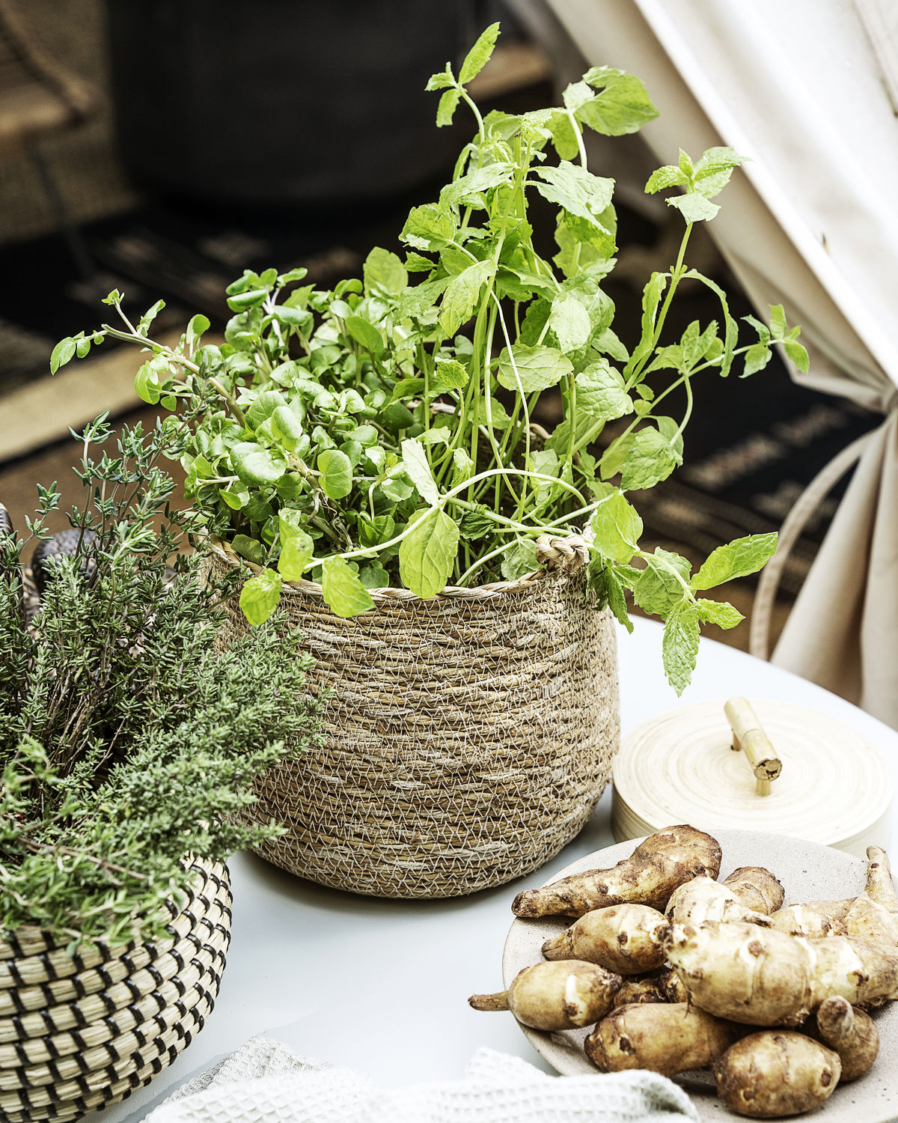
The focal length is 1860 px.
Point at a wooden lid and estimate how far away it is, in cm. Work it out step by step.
Pixel: (727, 786)
Endpoints: (614, 768), (890, 786)
Apparent size = √((890 - 614)² + (786 - 768)²) = 277 px
Real size ≈ 13.6 cm
Distance from the camera = focal length × real size / apparent size = 1860 × 13.6 / 277 = 91.3 cm
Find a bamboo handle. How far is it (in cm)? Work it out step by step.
Pixel: (753, 743)
Endpoints: (733, 698), (769, 794)
Apparent size = √((769 - 733)² + (794 - 698)²) = 103 px
Real size ≈ 4.9 cm
Distance from the camera = focal length × real size / apparent size = 1860 × 4.9 / 103 = 88.5 cm
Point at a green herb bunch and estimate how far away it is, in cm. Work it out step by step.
Pixel: (462, 384)
Endpoints: (192, 496), (714, 283)
Apparent size = √((714 - 192)² + (496 - 283)²) = 564 px
Real size ≈ 25.0 cm
Distance from the camera = focal length × real size / apparent size = 1860 × 25.0 / 564 = 82.4 cm
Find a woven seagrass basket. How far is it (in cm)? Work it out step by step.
Pixel: (447, 731)
Endpoints: (265, 856), (608, 617)
Apparent size = √((608 - 265)² + (856 - 617)²) = 418 px
Real size ≈ 18.7 cm
Distance from the camera = focal length × real size / apparent size = 1860 × 18.7 / 418 = 83.2 cm
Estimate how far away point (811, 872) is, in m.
0.84
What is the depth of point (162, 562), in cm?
80.4
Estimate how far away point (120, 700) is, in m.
0.78
